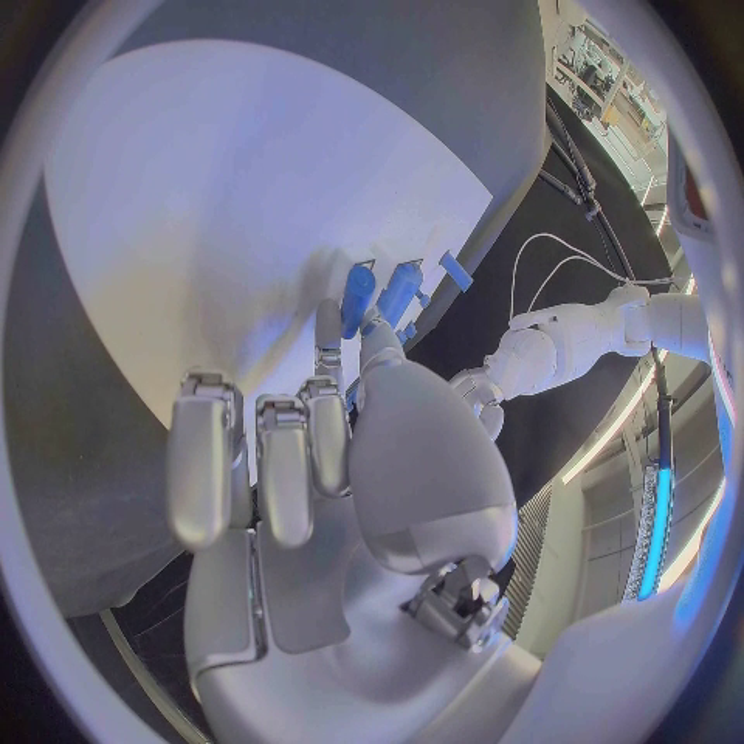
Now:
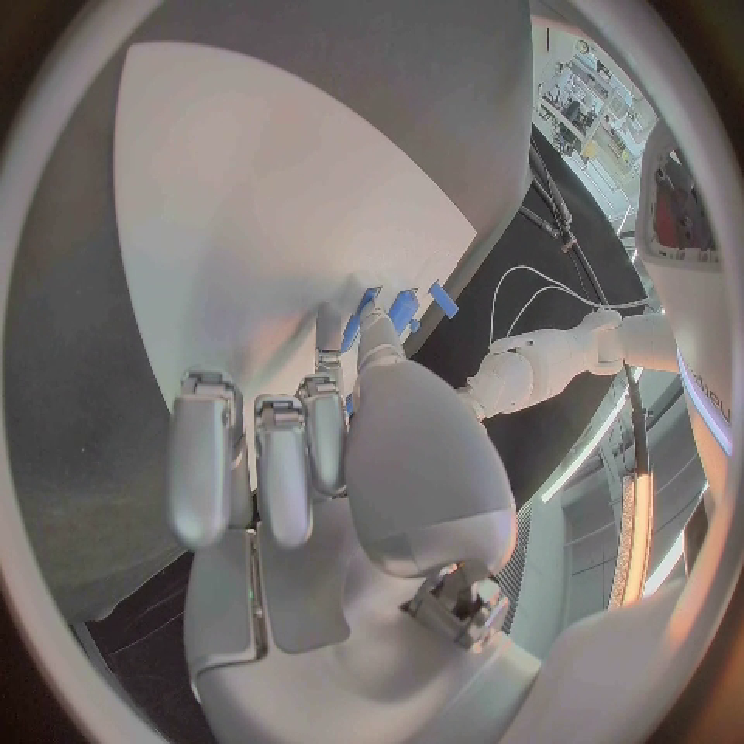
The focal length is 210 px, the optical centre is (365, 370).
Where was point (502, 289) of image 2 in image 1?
[523, 258]
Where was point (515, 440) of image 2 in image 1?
[536, 422]
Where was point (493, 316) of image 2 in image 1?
[513, 289]
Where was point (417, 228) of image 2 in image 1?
[417, 190]
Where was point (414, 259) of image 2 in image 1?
[418, 226]
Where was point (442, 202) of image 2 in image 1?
[446, 159]
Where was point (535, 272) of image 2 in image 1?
[558, 240]
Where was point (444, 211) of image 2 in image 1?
[449, 170]
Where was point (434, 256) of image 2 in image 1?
[443, 222]
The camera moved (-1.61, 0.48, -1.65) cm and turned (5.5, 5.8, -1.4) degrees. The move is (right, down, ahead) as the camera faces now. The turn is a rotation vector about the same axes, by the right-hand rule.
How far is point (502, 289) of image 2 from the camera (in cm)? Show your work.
In image 1: (523, 258)
Lens distortion: too large to triangulate
Estimated depth: about 60.9 cm
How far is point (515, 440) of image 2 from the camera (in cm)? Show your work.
In image 1: (536, 422)
Lens distortion: too large to triangulate
Estimated depth: about 82.6 cm
